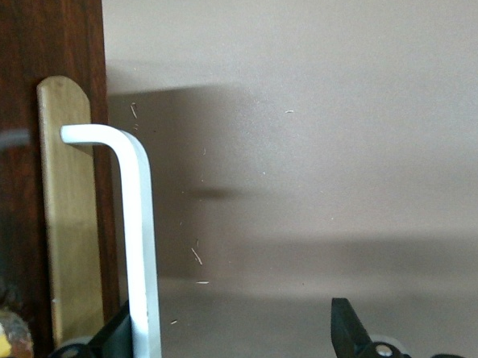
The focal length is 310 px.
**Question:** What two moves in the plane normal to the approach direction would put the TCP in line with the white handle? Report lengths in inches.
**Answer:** left by 1.6 inches, up by 2.9 inches

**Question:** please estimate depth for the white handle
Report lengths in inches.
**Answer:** about 5.0 inches

